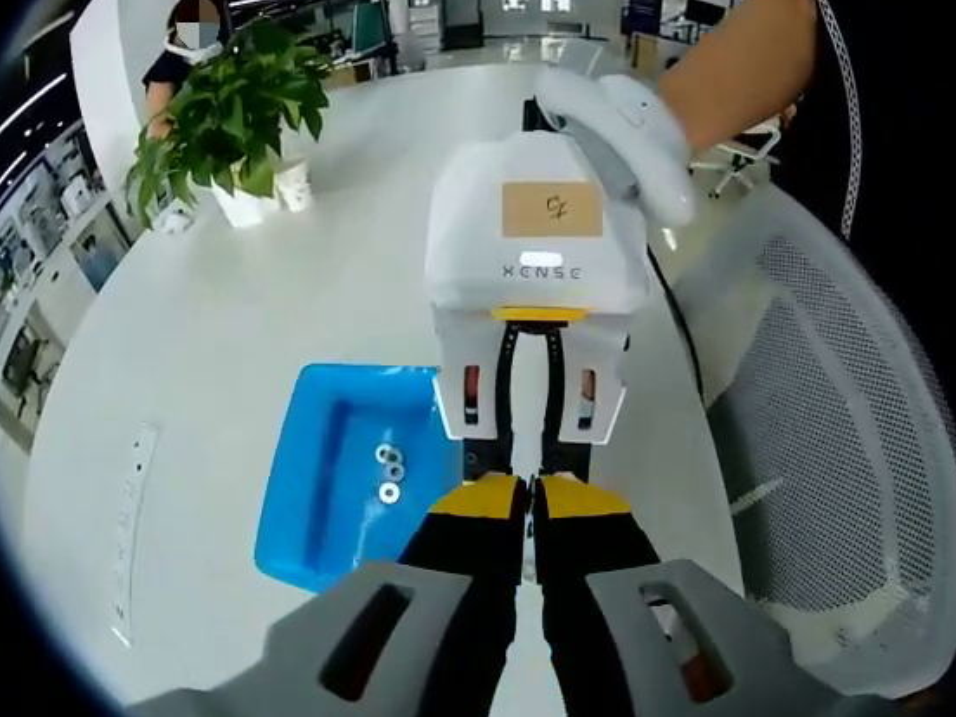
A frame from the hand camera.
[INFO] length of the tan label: 1.0 inches
